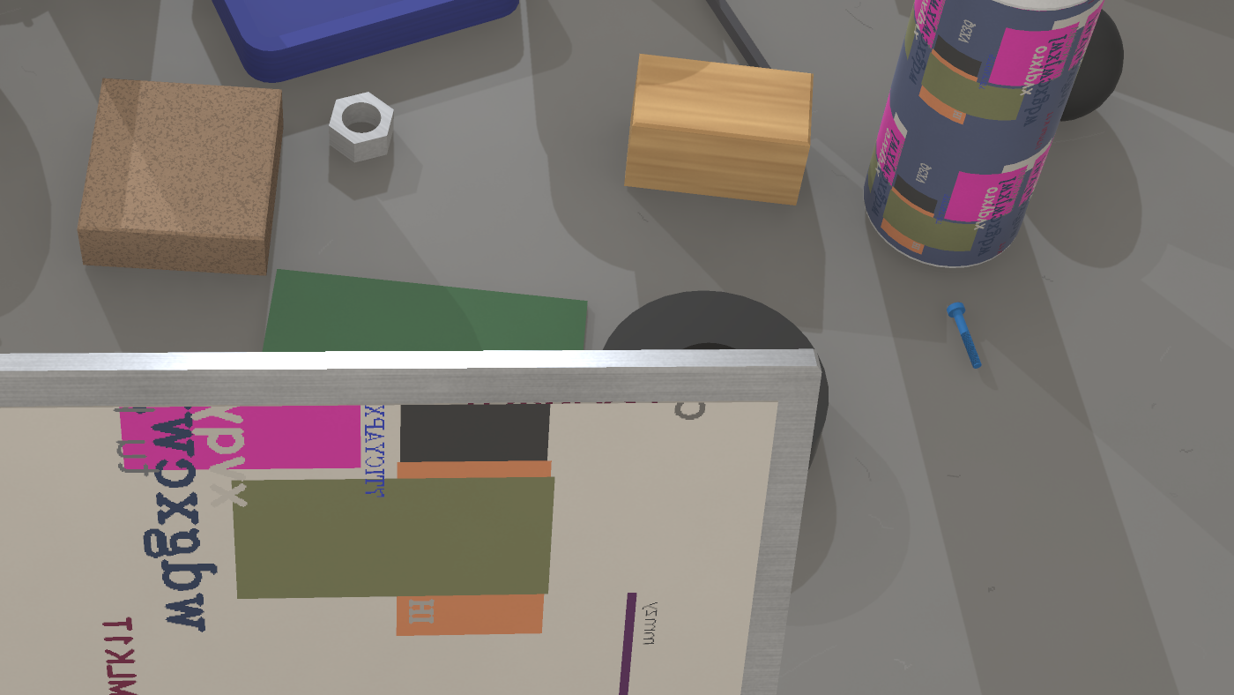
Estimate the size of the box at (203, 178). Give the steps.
True size ≈ 5.9 cm
Endpoints: (87, 171), (276, 183)
Apparent size = √((276 − 87)² + (183 − 171)²) = 189 px
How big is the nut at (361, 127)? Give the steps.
True size ≈ 2.3 cm
Endpoints: (361, 93), (361, 160)
Apparent size = 160 − 93 = 67 px
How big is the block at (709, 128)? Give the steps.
True size ≈ 5.8 cm
Endpoints: (630, 119), (810, 140)
Apparent size = √((810 − 630)² + (140 − 119)²) = 181 px
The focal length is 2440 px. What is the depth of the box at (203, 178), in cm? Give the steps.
Depth = focal length × true size ÷ apparent size = 2440 × 5.9 ÷ 189 = 76.2 cm
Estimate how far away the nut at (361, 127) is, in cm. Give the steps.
Depth = focal length × true size ÷ apparent size = 2440 × 2.3 ÷ 67 = 83.8 cm
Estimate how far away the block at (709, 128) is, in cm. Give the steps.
Depth = focal length × true size ÷ apparent size = 2440 × 5.8 ÷ 181 = 78.2 cm
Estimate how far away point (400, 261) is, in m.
0.779
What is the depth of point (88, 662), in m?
0.573
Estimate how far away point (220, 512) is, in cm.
54.8
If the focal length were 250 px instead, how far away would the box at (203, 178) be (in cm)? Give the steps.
Depth = focal length × true size ÷ apparent size = 250 × 5.9 ÷ 189 = 7.8 cm
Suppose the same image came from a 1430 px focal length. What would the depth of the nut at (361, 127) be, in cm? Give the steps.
Depth = focal length × true size ÷ apparent size = 1430 × 2.3 ÷ 67 = 49.1 cm
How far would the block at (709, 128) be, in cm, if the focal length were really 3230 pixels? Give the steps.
Depth = focal length × true size ÷ apparent size = 3230 × 5.8 ÷ 181 = 103.5 cm
